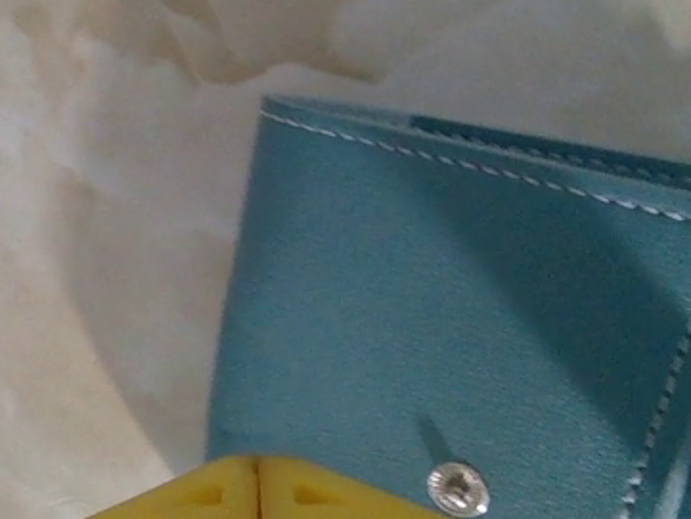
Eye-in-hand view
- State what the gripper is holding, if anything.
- The gripper doesn't appear to be holding anything.
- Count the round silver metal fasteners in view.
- There is one round silver metal fastener.
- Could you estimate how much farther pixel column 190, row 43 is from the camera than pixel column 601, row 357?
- Roughly 2.6 cm farther from the camera.
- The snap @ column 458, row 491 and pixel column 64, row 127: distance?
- They're about 10.3 cm apart.
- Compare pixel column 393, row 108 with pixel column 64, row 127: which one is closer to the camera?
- Should be pixel column 393, row 108.
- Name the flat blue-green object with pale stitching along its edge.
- A wallet or similar pouch
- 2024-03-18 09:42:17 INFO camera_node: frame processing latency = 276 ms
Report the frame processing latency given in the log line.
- The frame processing latency is 276 ms.
